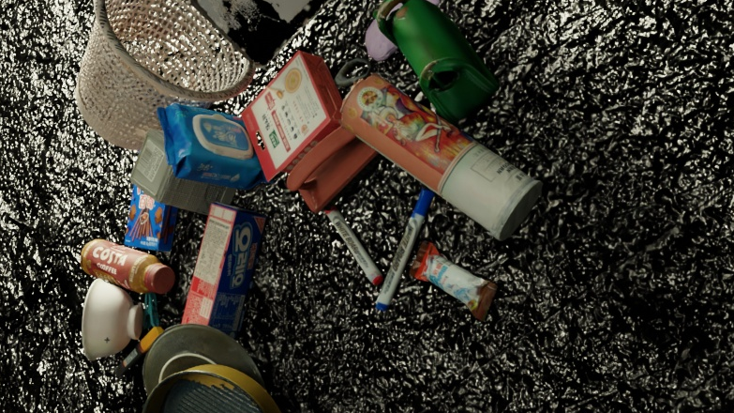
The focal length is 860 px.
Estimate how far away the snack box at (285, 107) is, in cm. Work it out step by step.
Edge pixels: (252, 145), (331, 76)
Physical size across the view ≈ 13.1 cm
Apparent size = √((331 - 252)² + (145 - 76)²) = 105 px
Depth = focal length · physical size / apparent size = 860 · 13.1 / 105 = 107.3 cm
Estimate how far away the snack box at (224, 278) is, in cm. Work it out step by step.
Edge pixels: (239, 209), (210, 325)
Physical size across the view ≈ 15.7 cm
Apparent size = √((239 - 210)² + (325 - 209)²) = 120 px
Depth = focal length · physical size / apparent size = 860 · 15.7 / 120 = 112.5 cm
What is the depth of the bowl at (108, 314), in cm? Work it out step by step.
Edge pixels: (98, 278), (98, 359)
Physical size across the view ≈ 11.6 cm
Apparent size = 359 - 278 = 81 px
Depth = focal length · physical size / apparent size = 860 · 11.6 / 81 = 123.2 cm
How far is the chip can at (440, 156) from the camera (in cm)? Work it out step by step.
Edge pixels: (345, 96), (526, 215)
Physical size across the view ≈ 22.2 cm
Apparent size = √((526 - 345)² + (215 - 96)²) = 217 px
Depth = focal length · physical size / apparent size = 860 · 22.2 / 217 = 88.0 cm
